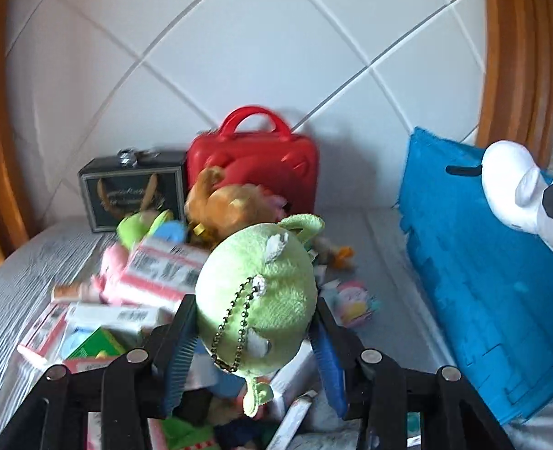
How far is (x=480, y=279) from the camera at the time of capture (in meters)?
0.308

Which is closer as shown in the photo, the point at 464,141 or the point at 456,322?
the point at 456,322

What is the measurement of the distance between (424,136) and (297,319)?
1.806 ft

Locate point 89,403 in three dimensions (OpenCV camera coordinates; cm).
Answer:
(-5.1, 5.0, 5.4)

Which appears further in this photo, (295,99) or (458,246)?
(295,99)

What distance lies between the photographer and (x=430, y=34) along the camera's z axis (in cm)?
59.7

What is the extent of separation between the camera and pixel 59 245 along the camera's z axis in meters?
0.562

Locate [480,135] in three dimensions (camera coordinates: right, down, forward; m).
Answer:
(0.671, -0.289, 0.706)

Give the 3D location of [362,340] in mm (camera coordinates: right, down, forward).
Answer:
(144, 186, 419)

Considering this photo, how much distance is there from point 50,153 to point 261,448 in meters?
0.850

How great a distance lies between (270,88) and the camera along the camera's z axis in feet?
2.091

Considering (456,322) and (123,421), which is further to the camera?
(456,322)

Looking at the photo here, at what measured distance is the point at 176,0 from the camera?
48.1cm

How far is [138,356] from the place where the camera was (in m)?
0.068

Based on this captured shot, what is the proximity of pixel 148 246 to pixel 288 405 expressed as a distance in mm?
239

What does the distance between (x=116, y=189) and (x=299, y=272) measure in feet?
2.024

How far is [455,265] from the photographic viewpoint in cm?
37.6

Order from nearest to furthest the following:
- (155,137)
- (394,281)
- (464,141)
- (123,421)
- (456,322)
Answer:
1. (123,421)
2. (456,322)
3. (394,281)
4. (155,137)
5. (464,141)

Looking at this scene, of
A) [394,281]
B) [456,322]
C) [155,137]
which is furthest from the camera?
[155,137]

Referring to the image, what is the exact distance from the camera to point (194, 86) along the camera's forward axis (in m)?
0.603

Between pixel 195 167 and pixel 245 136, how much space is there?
0.128 metres

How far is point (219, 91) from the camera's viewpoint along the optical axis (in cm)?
62.1

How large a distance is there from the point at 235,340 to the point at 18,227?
87.0 centimetres
